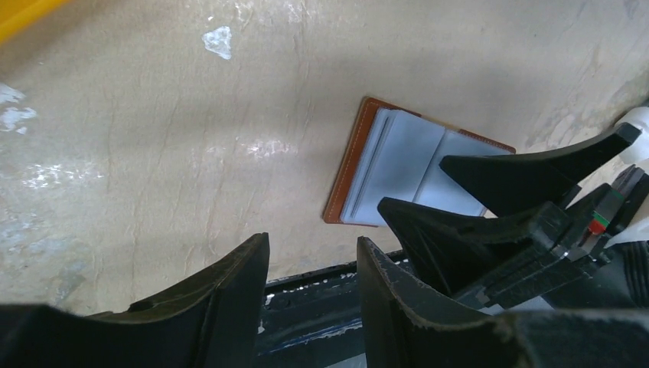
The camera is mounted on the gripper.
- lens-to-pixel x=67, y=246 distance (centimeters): 19.3
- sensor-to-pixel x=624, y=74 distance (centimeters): 38.3
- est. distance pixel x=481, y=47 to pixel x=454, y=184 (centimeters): 11.7
